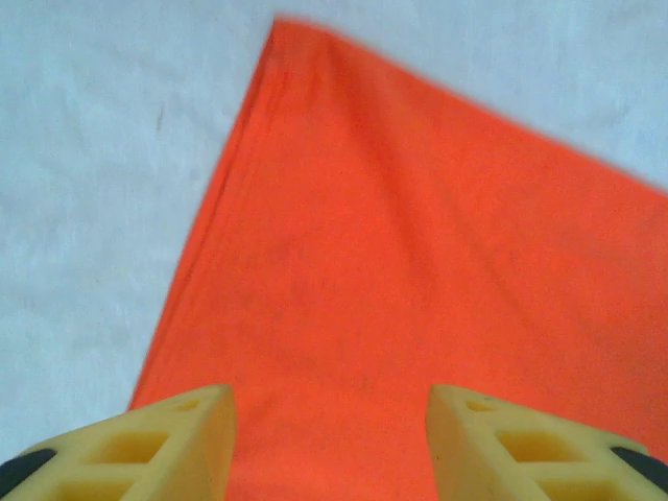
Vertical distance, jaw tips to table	0.179 m
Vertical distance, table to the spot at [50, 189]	0.000 m
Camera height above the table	0.272 m
